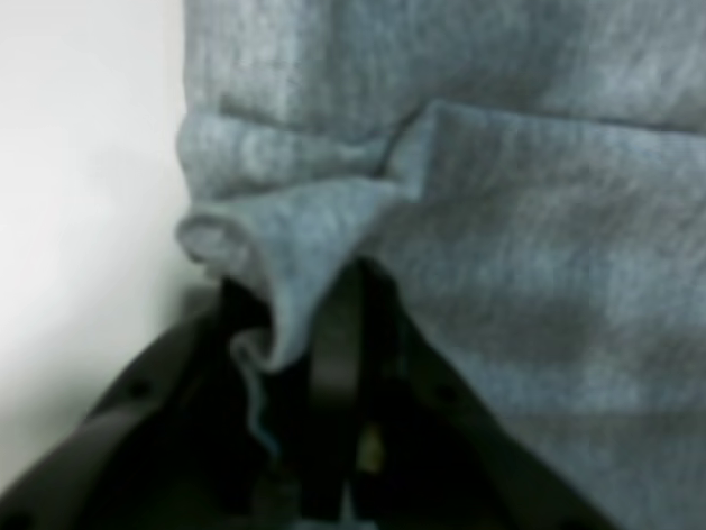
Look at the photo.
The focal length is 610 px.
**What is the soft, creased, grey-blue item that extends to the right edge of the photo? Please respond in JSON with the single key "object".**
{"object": "piece of fabric"}

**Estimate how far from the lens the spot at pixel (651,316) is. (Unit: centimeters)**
The spot at pixel (651,316) lies at roughly 15.2 centimeters from the camera.

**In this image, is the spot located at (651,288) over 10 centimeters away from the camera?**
Yes.

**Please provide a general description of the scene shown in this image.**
The image is a somewhat blurry close-up of a grey-blue cloth with several folds, lying on a pale surface. Dark gripper jaws enter from the bottom, and part of the cloth is bunched up at them. The pale surface is visible along the left side.

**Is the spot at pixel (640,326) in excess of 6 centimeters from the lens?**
Yes.

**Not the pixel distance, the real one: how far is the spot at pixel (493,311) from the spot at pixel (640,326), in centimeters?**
The real-world distance between the spot at pixel (493,311) and the spot at pixel (640,326) is approximately 3.8 centimeters.

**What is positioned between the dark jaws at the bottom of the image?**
A bunched portion of the grey-blue fabric is between the dark jaws.

